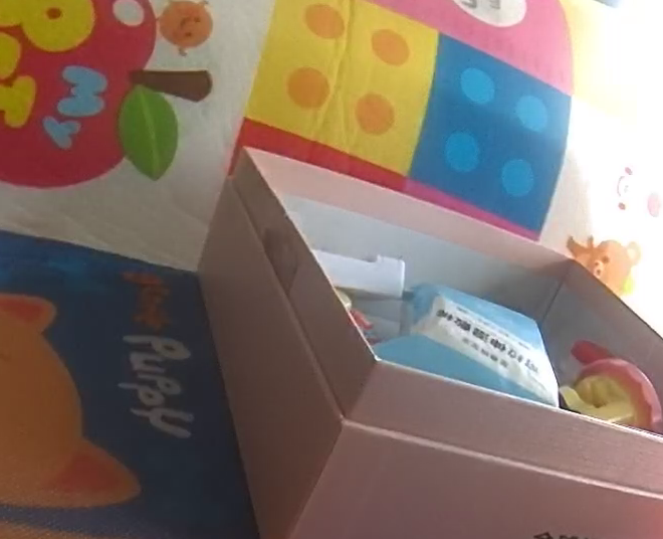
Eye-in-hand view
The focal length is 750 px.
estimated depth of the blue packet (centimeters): 28.6
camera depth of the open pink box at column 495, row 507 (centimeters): 19.7
